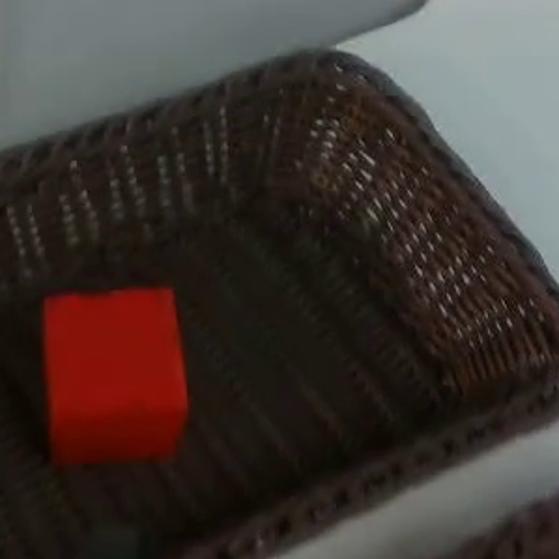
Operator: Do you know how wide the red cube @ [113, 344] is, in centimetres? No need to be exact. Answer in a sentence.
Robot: The span of the red cube @ [113, 344] from edge to edge is 5 centimetres.
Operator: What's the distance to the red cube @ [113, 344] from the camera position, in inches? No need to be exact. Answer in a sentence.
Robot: From the lens, the red cube @ [113, 344] is about 16 inches away.
